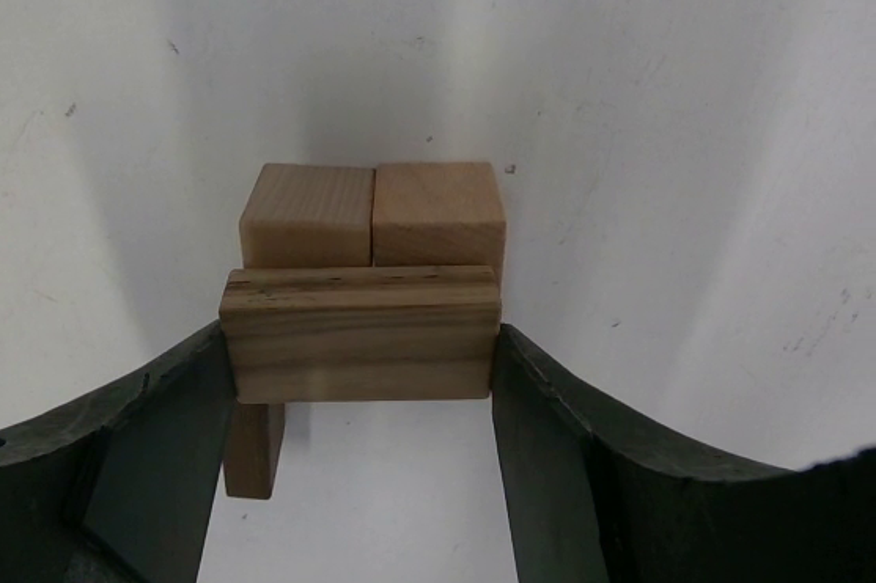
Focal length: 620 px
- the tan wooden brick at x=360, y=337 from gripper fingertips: 1.7 centimeters
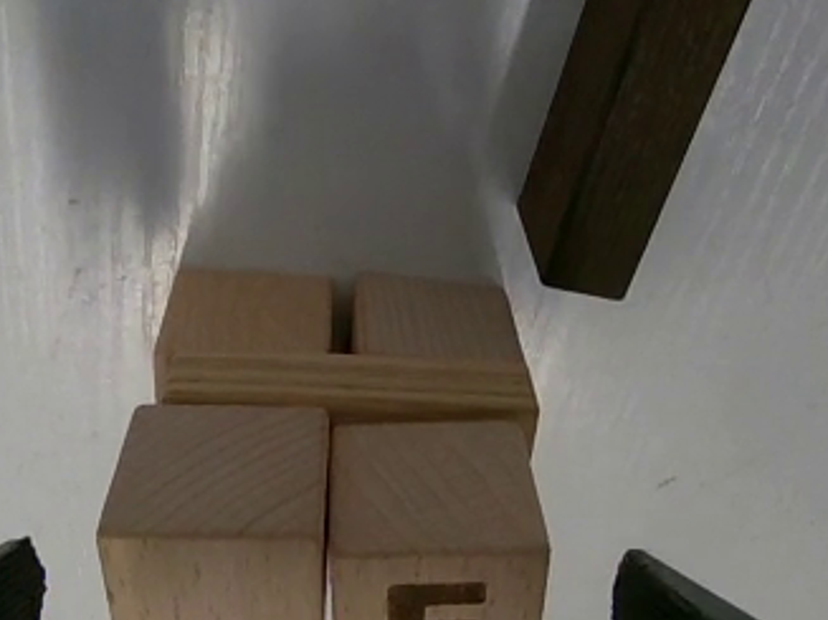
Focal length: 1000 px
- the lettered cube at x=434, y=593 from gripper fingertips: 2.0 centimeters
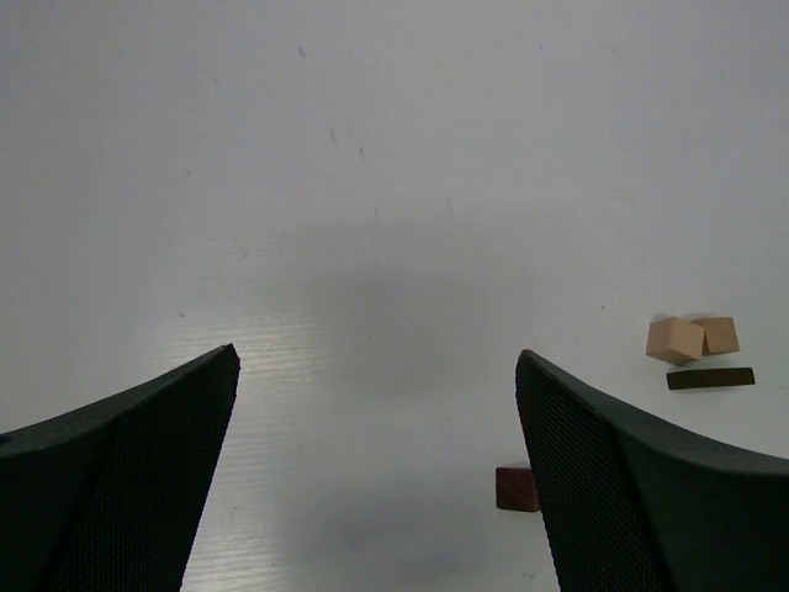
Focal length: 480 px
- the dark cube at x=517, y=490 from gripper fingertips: 26.4 centimeters
